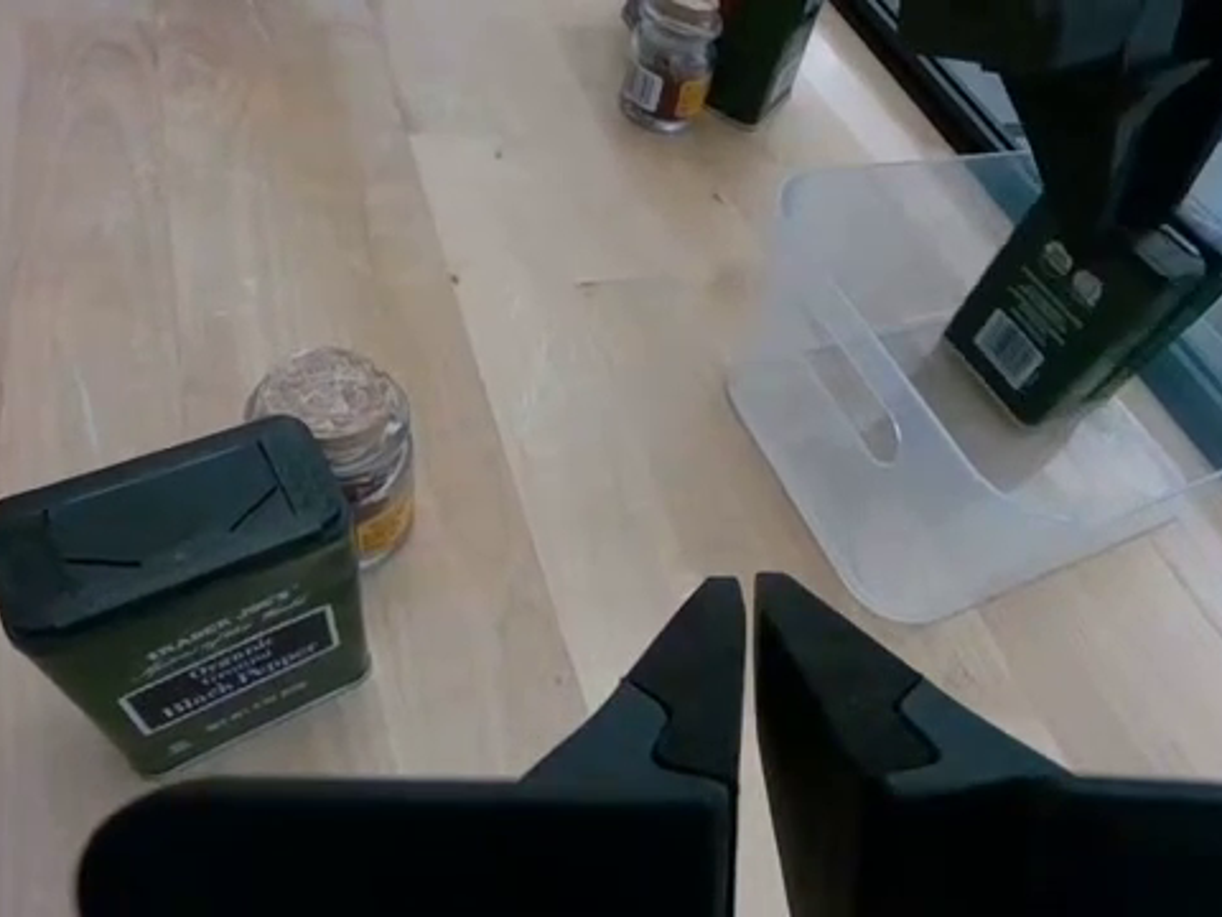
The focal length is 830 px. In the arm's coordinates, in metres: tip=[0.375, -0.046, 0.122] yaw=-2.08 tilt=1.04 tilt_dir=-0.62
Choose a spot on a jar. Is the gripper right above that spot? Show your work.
Jar: pixel (673, 90)
Spot straight below the gripper: (612, 848)
Offset right in the image ≈ 0.012 m
Offset up in the image ≈ 0.332 m
Image right, in the arm's axes = (cos(yaw), sin(yaw)) = (cos(-2.08), sin(-2.08)) = (-0.487, -0.873)
Image up, in the arm's axes = (-sin(yaw), cos(yaw)) = (0.873, -0.487)
Move = offset right * image right + offset up * image up = 0.012 * (-0.487, -0.873) + 0.332 * (0.873, -0.487) = (0.284, -0.172) m
Target = tip + move = (0.375, -0.046) + (0.284, -0.172) = (0.659, -0.218) m
Distance to move = sqrt(0.284^2 + (-0.172)^2) = 0.332 m
Lined up (within 0.02 m)? 0.332 >= 0.02, so no
